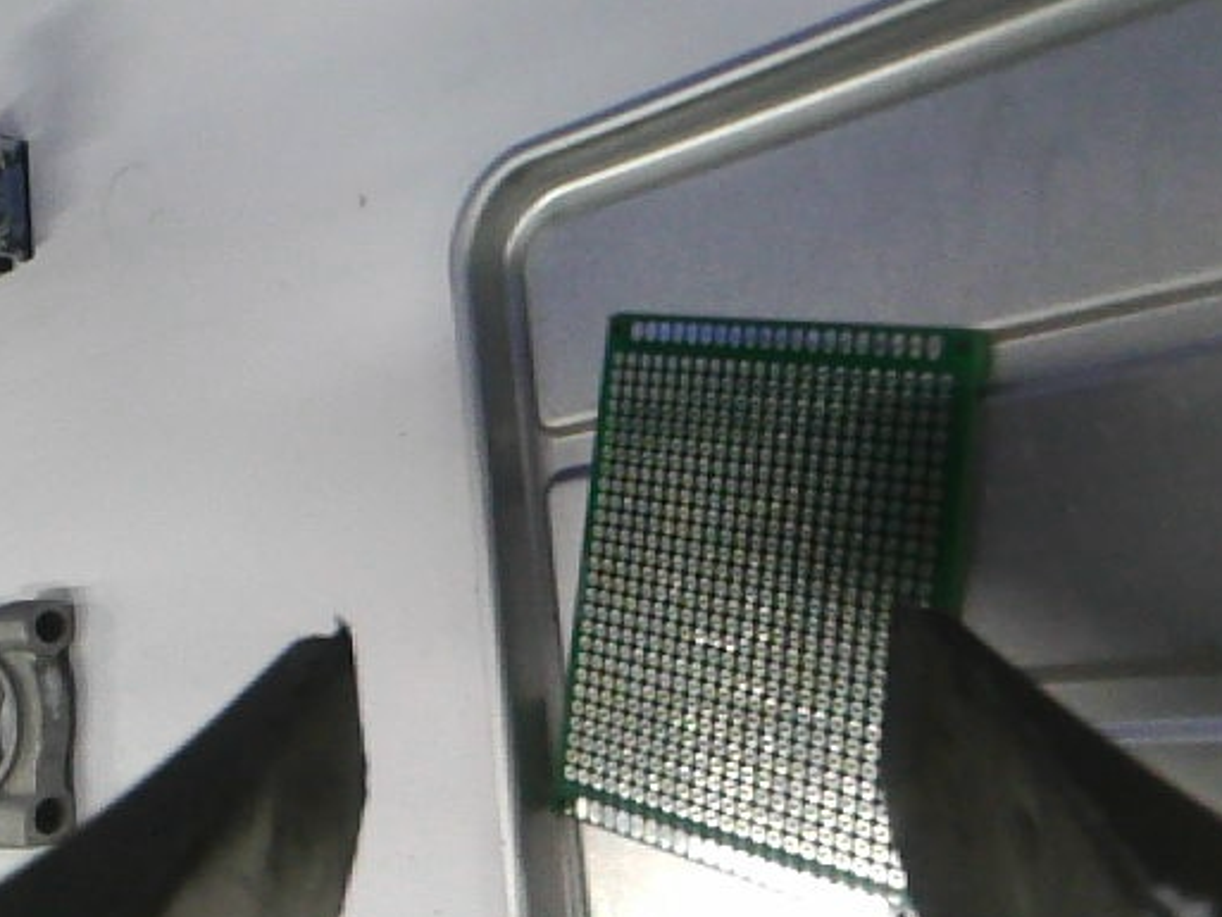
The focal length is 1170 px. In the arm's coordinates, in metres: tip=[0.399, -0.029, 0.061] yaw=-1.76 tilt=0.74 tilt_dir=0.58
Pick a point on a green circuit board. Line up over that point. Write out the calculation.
Green circuit board: pixel (782, 477)
Going straight down, the gripper lands at: (842, 666)
Error right in the image: about -0.007 m
Error up in the image: about 0.027 m
Image right, in the arm's axes = (cos(yaw), sin(yaw)) = (cos(-1.76), sin(-1.76)) = (-0.188, -0.982)
Image up, in the arm's axes = (-sin(yaw), cos(yaw)) = (0.982, -0.188)
Move = error right * image right + error up * image up = -0.007 * (-0.188, -0.982) + 0.027 * (0.982, -0.188) = (0.028, 0.002) m
Target = tip + move = (0.399, -0.029) + (0.028, 0.002) = (0.427, -0.027) m
Length of the move = sqrt(0.028^2 + 0.002^2) = 0.028 m
Lined up to begin with (within 0.02 m)? 0.028 >= 0.02, so no
